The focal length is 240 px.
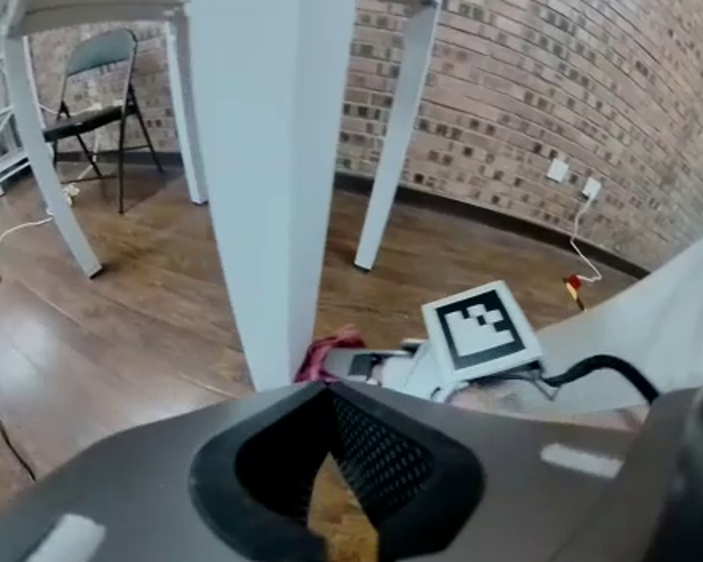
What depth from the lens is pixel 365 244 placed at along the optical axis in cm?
69.0

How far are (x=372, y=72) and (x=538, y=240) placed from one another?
117.6cm

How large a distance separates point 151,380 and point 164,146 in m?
1.30

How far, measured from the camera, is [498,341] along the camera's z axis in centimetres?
14.3

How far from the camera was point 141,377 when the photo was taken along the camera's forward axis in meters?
0.39

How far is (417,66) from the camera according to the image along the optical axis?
0.37 m

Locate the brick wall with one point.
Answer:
(575, 39)

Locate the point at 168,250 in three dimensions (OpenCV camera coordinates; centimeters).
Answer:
(-58.5, -9.3, 65.1)

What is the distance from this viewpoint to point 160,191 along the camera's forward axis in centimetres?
88.2

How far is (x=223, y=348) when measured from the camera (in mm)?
484

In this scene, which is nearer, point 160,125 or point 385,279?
point 385,279

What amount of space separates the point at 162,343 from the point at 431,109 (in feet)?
3.91

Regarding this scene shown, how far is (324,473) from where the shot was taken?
36.1 centimetres

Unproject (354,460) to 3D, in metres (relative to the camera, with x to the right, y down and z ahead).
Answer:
(0.003, 0.075, 0.090)

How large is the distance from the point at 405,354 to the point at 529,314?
31.32 inches

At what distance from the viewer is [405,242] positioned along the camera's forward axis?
89.7 cm

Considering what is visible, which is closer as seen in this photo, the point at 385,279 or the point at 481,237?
the point at 385,279

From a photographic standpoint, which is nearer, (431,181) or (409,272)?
(409,272)

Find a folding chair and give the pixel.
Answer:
(101, 85)
